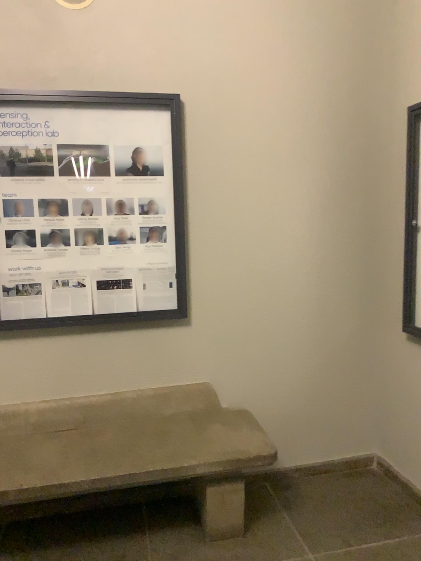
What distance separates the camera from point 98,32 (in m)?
2.23

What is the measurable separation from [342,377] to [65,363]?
154 cm

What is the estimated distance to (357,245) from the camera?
2.62 metres

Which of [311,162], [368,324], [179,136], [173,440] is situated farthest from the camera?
[368,324]

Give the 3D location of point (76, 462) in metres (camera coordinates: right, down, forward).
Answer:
(-0.57, 0.81, 2.01)

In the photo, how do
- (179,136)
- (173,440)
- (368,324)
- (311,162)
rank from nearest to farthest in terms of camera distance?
(173,440) → (179,136) → (311,162) → (368,324)

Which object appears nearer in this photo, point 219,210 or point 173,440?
point 173,440

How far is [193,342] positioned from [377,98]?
5.41 feet

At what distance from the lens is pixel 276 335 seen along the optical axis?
8.46ft

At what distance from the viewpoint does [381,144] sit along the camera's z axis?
253cm

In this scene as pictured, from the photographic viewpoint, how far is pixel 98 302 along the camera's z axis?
2.35 metres

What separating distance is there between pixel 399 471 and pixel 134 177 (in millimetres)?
2122

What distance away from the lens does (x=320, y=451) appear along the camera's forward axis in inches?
107

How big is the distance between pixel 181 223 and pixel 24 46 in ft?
3.64

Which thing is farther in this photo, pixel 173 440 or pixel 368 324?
pixel 368 324

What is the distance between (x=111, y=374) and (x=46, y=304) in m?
0.49

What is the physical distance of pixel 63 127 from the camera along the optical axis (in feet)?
7.35

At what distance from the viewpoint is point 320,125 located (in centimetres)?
251

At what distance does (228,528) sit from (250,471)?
0.33 meters

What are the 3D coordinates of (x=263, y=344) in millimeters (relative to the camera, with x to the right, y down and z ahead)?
(296, 386, 2570)

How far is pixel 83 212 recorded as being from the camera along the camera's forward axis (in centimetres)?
230

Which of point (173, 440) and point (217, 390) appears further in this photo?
point (217, 390)

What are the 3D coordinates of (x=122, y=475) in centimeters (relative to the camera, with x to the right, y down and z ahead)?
(-36, 83, 192)
